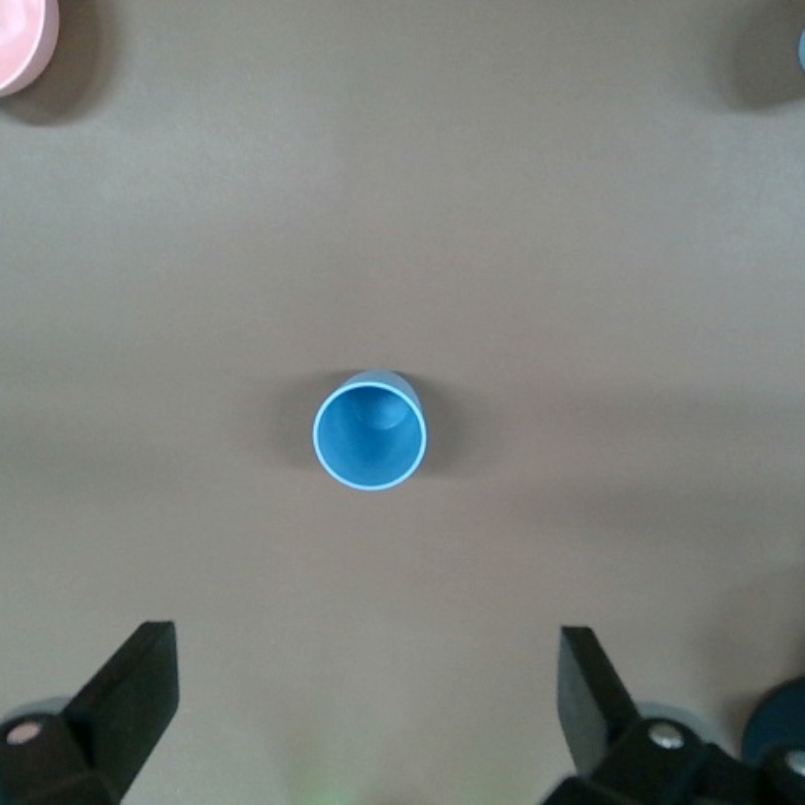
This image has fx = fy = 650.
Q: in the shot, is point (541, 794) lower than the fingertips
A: Yes.
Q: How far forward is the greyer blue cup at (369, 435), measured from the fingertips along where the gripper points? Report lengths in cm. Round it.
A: 38 cm from the fingertips.
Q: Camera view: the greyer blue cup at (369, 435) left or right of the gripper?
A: Left, that's it.
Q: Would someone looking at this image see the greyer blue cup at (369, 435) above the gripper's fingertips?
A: Yes.
